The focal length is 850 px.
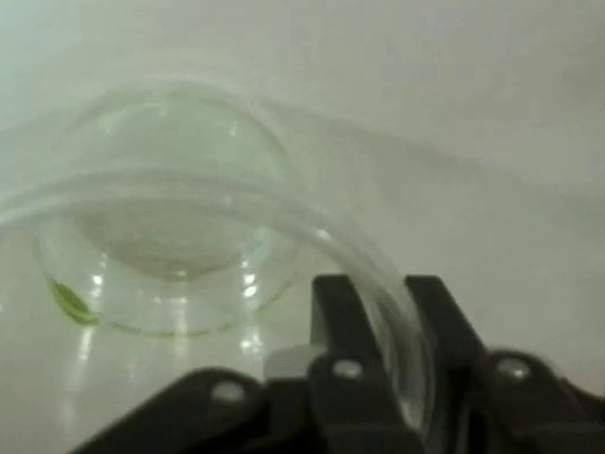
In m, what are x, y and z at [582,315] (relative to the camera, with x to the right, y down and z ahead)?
(0.078, 0.025, 0.245)

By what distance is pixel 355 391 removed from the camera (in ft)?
0.399

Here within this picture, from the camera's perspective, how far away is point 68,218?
20.8cm

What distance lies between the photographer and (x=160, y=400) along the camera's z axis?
11.7 cm

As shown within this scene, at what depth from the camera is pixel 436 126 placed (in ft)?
0.674

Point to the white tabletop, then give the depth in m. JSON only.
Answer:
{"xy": [459, 20], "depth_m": 0.191}

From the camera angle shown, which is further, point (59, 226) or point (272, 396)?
point (59, 226)

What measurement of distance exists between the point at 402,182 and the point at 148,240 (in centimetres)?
6.6

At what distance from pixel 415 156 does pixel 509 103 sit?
0.081 ft

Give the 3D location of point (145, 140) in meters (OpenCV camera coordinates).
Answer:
(-0.037, -0.021, 0.199)

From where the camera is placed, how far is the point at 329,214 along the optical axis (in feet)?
0.703

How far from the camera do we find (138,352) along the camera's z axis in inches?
9.04

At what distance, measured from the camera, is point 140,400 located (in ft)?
0.776

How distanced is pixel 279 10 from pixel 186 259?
0.069 metres

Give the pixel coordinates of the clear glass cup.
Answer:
[137, 318]

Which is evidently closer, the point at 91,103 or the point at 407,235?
the point at 91,103

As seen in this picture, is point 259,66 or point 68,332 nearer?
point 259,66

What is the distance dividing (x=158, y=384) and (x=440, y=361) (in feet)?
0.376

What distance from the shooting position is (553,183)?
0.716ft
